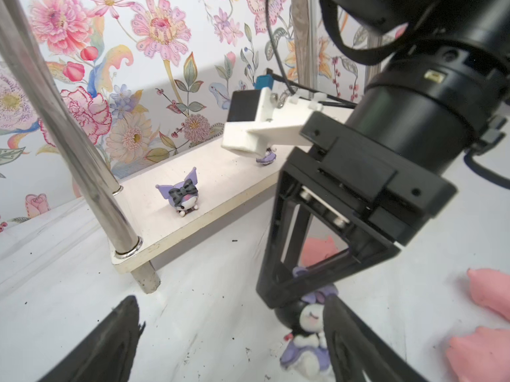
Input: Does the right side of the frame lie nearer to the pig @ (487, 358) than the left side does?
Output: Yes
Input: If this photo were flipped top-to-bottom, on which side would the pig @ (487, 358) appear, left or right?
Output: Right
